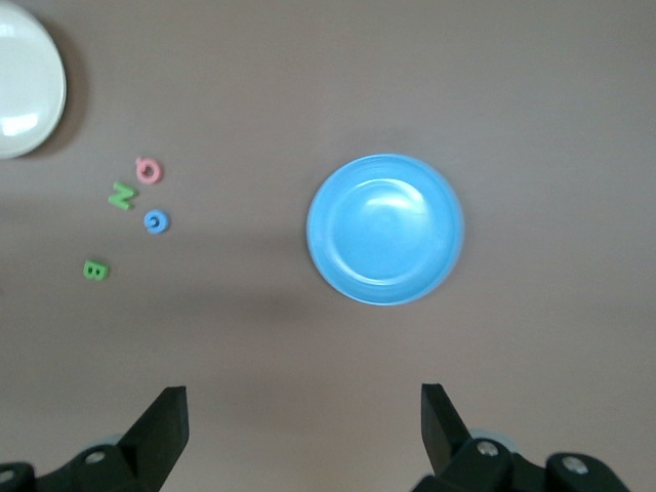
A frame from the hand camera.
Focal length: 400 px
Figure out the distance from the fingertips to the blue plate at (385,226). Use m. Roughly 0.389 metres.
